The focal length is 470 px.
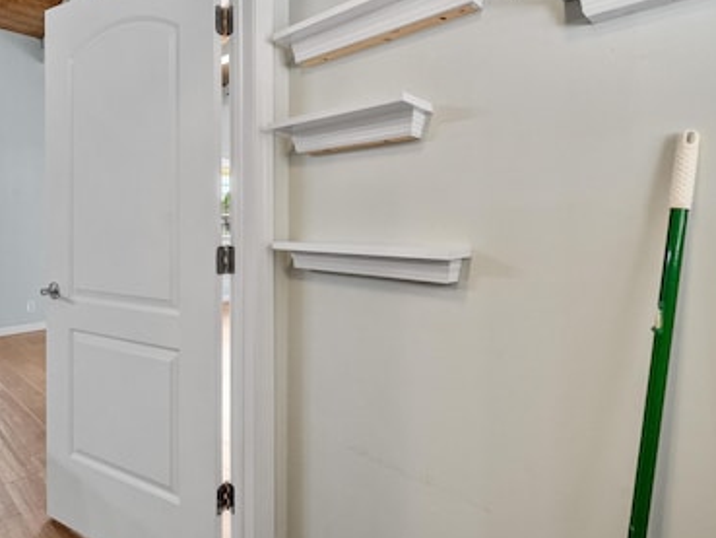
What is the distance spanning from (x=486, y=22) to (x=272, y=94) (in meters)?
0.63

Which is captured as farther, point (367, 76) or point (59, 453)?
point (59, 453)

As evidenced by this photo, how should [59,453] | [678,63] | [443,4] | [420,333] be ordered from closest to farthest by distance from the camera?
[678,63] < [443,4] < [420,333] < [59,453]

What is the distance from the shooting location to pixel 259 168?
1.31 m

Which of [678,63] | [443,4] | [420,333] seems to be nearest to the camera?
[678,63]

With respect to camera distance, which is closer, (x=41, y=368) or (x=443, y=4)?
(x=443, y=4)

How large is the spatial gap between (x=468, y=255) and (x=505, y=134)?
0.87ft

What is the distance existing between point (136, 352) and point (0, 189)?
4.14 meters

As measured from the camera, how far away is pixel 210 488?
4.84ft

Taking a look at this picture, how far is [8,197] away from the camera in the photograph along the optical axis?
449 centimetres

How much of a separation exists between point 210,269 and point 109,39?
0.88m

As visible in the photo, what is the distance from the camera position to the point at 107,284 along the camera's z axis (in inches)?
62.6

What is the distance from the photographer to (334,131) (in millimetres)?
1203

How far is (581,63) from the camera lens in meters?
0.87

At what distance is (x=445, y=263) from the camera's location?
1.05m

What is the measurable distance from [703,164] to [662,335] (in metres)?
0.29

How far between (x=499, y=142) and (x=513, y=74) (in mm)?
141

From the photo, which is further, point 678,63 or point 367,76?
point 367,76

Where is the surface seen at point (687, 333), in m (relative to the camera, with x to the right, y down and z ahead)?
(0.54, 0.10, 0.83)

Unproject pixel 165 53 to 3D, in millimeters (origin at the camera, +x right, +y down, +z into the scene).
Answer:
(-598, -673, 1372)

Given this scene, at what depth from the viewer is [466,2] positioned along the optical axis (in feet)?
3.07

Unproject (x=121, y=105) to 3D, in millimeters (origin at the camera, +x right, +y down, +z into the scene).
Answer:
(-791, -550, 1487)

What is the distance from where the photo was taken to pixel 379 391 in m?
1.27
